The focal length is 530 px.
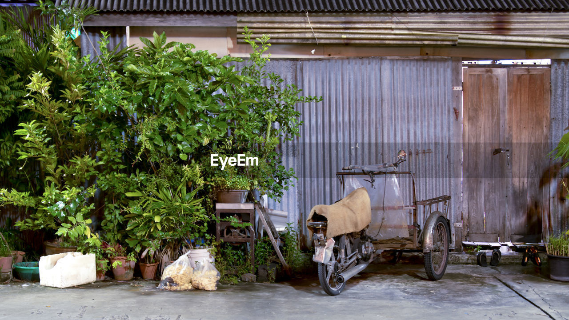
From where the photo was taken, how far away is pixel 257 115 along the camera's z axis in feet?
21.5

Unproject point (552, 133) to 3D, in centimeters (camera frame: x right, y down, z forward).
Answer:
(379, -37, 749)

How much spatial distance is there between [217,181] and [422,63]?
3.43 metres

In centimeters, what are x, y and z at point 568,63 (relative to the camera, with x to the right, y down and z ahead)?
(401, -136, 748)

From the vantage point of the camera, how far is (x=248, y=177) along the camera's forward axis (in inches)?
254

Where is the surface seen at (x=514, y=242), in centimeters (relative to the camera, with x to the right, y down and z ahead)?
(332, 119, 761)

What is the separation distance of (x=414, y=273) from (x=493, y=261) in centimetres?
123

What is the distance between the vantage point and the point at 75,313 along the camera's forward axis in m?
4.82

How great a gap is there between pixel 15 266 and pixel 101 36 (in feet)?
10.5

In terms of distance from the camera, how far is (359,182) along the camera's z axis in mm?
6445

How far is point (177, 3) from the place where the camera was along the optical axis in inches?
287

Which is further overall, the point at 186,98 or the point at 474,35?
the point at 474,35

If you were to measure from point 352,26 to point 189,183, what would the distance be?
3.13 m

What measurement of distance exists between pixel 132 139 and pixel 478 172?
191 inches

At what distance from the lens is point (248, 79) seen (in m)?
5.99

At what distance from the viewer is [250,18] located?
725cm

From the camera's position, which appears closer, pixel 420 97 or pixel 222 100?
pixel 222 100

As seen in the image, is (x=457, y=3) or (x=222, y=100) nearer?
(x=222, y=100)

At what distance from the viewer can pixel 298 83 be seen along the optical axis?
7449mm

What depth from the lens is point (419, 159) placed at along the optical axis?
754cm

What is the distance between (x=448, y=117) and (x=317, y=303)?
3.64 metres
